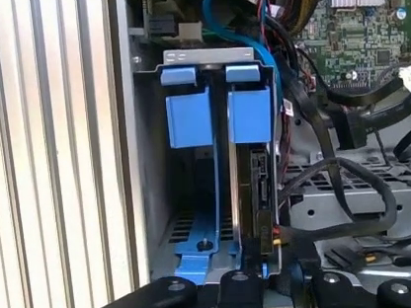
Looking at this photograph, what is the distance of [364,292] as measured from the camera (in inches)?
4.25

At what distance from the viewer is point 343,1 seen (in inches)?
11.75

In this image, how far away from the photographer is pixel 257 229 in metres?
0.21

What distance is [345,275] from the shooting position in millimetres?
121

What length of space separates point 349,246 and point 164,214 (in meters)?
0.12

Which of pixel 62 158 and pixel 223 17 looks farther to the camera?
pixel 62 158

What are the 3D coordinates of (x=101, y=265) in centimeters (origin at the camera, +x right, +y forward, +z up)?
(-9.8, 38.8, -10.5)

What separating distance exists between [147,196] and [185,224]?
0.214ft

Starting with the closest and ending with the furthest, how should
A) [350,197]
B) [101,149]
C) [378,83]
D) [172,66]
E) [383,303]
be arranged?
[383,303]
[172,66]
[350,197]
[378,83]
[101,149]

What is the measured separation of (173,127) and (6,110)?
230 millimetres

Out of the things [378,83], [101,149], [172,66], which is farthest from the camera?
[101,149]

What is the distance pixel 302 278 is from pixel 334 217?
14.3 centimetres

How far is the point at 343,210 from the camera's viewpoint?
25.8 centimetres

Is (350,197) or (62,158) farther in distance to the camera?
(62,158)

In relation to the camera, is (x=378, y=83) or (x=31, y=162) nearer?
(x=378, y=83)

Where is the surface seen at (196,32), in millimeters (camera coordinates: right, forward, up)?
(-6, 240, 75)

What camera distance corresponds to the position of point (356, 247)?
0.25 metres

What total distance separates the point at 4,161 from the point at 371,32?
1.121ft

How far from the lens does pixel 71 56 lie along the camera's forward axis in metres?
0.35

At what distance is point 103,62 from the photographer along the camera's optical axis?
0.35m

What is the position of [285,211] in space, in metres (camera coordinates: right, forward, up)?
(0.054, 0.260, -0.039)

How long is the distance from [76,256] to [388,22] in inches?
13.87

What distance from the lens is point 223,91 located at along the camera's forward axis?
0.20 metres
